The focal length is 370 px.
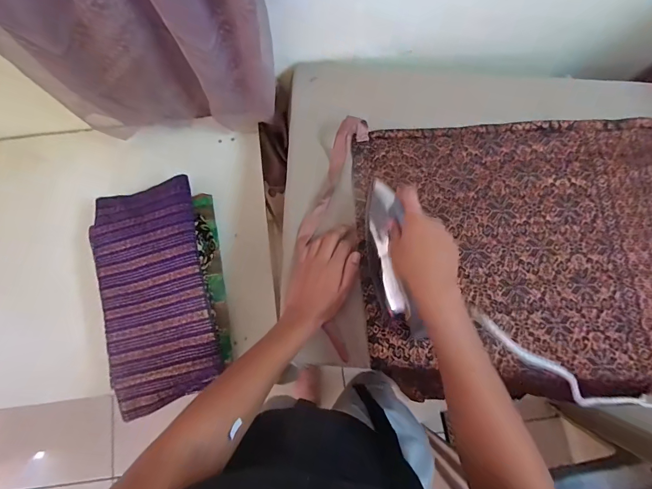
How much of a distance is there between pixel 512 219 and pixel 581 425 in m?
0.988

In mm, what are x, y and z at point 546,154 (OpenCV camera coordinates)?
(341, -141, 589)

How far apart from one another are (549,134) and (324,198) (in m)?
0.369

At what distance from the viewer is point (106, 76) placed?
1.736 feet

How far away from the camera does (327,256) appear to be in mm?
504

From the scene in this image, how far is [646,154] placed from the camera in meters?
0.596

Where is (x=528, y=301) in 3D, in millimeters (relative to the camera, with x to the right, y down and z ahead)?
(286, 81, 540)

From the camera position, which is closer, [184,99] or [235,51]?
[235,51]

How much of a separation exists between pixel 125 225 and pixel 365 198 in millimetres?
400

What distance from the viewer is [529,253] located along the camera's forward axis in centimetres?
55.5

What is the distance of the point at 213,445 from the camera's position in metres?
0.339

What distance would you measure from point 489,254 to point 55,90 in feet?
2.260

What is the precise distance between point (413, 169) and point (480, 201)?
112 mm

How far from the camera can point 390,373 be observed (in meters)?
1.328

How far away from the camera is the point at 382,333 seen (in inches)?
20.69

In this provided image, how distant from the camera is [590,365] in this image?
0.523 m

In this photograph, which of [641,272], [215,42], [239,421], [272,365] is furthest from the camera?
[641,272]

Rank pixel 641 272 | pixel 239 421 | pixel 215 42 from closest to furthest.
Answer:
pixel 239 421 → pixel 215 42 → pixel 641 272

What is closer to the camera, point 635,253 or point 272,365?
point 272,365

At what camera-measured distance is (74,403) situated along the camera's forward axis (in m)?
1.566

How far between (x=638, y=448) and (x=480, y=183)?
3.012ft

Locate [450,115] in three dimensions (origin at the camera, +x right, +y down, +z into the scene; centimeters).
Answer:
(22.0, -23.0, 67.0)

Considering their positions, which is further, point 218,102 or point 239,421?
point 218,102
